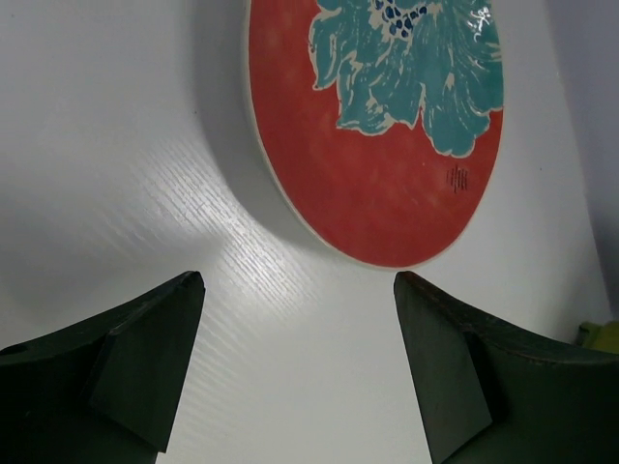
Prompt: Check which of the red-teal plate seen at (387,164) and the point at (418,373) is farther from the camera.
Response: red-teal plate seen at (387,164)

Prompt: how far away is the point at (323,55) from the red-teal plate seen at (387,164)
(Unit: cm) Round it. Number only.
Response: 7

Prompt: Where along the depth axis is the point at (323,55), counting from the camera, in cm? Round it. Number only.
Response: 19

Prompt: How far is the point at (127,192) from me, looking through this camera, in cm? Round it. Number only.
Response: 15

